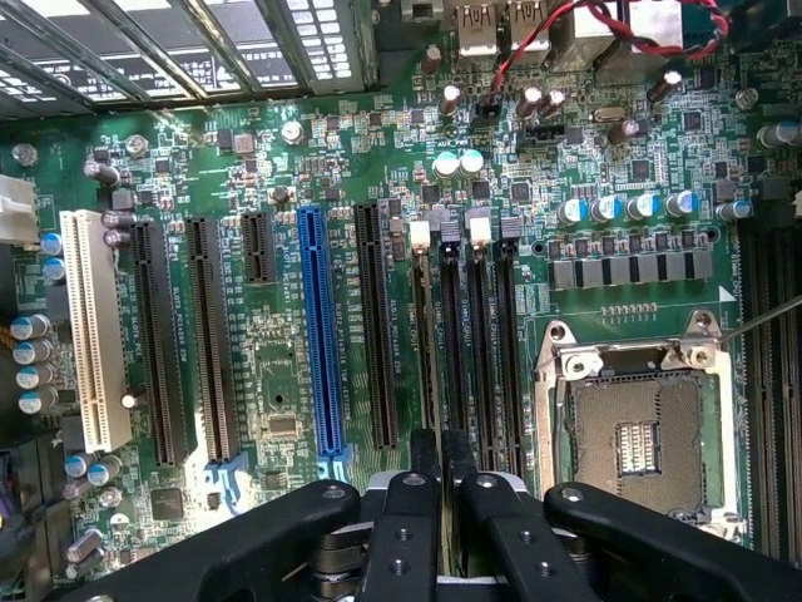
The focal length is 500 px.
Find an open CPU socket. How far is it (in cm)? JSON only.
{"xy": [639, 433], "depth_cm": 19.0}
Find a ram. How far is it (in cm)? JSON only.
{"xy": [432, 364], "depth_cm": 18.5}
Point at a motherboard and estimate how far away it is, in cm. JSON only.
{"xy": [290, 364], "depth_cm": 19.0}
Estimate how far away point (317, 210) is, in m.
0.180
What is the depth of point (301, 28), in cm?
13.7
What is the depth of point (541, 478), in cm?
19.0
